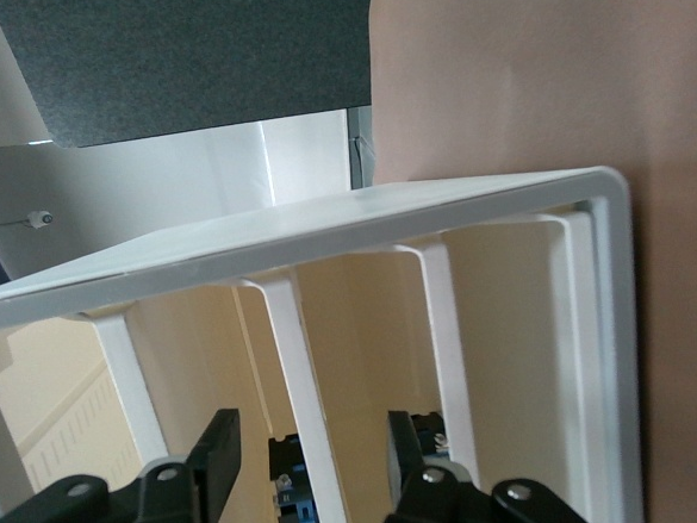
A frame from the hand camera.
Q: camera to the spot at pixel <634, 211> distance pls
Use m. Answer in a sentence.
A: The camera is separated from the spot at pixel <634, 211> by 0.208 m.
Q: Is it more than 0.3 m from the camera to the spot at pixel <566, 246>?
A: Nope
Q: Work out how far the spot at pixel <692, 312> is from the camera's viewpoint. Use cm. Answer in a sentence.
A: From where the picture was taken, the spot at pixel <692, 312> is about 18.7 cm away.
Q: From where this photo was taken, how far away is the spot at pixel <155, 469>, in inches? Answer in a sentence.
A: The distance from the camera to the spot at pixel <155, 469> is 4.5 in.
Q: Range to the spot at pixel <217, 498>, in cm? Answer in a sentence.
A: The spot at pixel <217, 498> has a depth from the camera of 13.1 cm.
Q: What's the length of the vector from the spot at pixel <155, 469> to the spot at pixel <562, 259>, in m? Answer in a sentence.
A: As the crow flies, the spot at pixel <155, 469> to the spot at pixel <562, 259> is 0.190 m.
